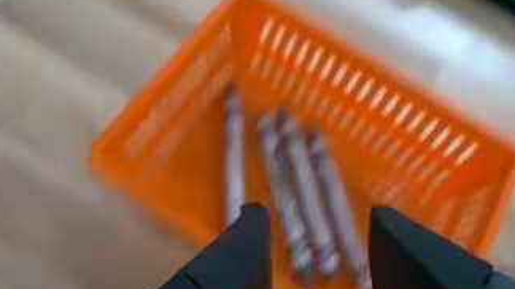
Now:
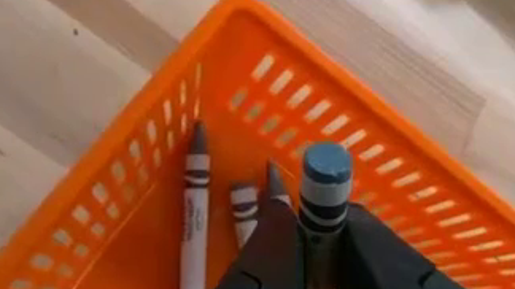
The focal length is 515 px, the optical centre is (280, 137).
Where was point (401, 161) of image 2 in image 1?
[357, 77]
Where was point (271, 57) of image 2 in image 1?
[270, 22]
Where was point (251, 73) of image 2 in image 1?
[259, 38]
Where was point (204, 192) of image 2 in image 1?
[238, 122]
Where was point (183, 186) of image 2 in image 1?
[222, 120]
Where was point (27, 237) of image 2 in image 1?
[136, 103]
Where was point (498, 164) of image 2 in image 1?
[456, 106]
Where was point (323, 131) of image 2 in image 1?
[309, 70]
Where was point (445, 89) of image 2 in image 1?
[409, 59]
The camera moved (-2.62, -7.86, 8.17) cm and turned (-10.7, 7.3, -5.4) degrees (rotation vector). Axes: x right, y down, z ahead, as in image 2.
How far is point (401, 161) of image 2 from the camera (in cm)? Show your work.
In image 1: (357, 77)
Lens distortion: small
Corrected for the turn = (357, 77) rotated by (10.7, -7.3, 5.4) degrees = (302, -18)
Disparity in y = -18 − 161 = -179 px
Pixels from centre = -18 − 137 = -155 px
Depth = (focal length × move down − pixels from centre × move ahead) / disparity = (515 × (-7.86) − (-155) × 8.17) / (-179) = (-4047.9 − (-1266.35)) / (-179) = -2781.55 / (-179) = 15.5 cm
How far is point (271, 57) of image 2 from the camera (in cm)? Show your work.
In image 1: (270, 22)
Lens distortion: small
Corrected for the turn = (270, 22) rotated by (10.7, -7.3, 5.4) degrees = (218, -90)
Disparity in y = -90 − 57 = -147 px
Pixels from centre = -90 − 137 = -227 px
Depth = (focal length × move down − pixels from centre × move ahead) / disparity = (515 × (-7.86) − (-227) × 8.17) / (-147) = (-4047.9 − (-1854.59)) / (-147) = -2193.31 / (-147) = 14.9 cm
